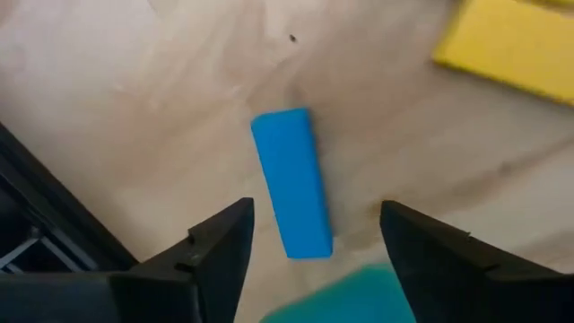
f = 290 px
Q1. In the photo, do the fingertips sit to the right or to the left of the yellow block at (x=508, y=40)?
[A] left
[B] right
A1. A

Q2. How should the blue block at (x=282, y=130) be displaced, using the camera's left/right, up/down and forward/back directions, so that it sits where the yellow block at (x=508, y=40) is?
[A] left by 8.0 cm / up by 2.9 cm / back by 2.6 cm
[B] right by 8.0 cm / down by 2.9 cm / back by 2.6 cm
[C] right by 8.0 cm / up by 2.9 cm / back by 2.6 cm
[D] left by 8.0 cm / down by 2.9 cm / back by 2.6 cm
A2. C

